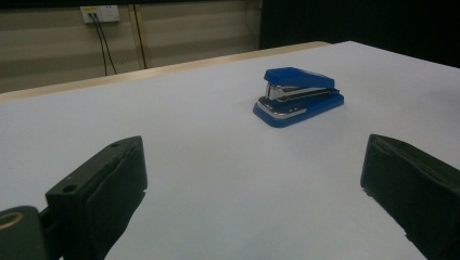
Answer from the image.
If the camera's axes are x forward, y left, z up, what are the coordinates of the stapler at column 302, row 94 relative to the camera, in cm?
(30.6, -9.5, 4.5)
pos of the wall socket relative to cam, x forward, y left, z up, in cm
(122.3, 64.7, 61.6)
